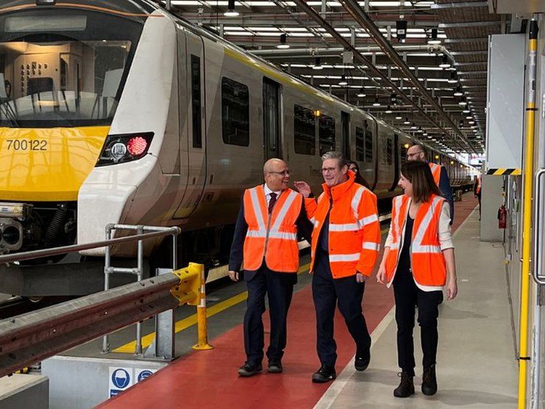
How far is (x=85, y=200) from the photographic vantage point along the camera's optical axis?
8.23 m

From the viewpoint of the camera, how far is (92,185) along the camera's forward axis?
27.1 feet

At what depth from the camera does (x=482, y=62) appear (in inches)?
630

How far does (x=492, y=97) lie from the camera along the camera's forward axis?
5791 mm

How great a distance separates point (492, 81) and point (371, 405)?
2.38m

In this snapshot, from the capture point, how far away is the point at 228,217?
1146 centimetres

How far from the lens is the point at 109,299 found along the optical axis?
5.97 m

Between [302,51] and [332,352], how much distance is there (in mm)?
16355

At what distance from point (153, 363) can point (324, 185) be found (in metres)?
2.07

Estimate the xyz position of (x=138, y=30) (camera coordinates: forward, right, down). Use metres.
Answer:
(8.71, -1.40, -1.83)

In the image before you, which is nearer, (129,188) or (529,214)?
(529,214)

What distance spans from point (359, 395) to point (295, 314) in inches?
133

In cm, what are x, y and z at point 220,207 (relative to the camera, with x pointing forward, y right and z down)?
(1092, -68, 4)

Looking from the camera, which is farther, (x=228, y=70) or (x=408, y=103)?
(x=408, y=103)

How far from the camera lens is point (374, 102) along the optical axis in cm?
4139

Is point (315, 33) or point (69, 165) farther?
point (315, 33)

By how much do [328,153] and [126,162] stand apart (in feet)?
8.61

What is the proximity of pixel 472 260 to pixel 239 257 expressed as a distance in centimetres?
886

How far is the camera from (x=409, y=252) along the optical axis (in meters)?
5.91

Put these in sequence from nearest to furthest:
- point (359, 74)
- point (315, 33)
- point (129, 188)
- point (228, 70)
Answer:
1. point (129, 188)
2. point (228, 70)
3. point (315, 33)
4. point (359, 74)

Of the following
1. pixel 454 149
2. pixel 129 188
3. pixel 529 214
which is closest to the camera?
pixel 529 214

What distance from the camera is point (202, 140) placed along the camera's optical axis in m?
9.61

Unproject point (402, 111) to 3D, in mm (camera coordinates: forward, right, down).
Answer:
(43594, 6805, -4875)
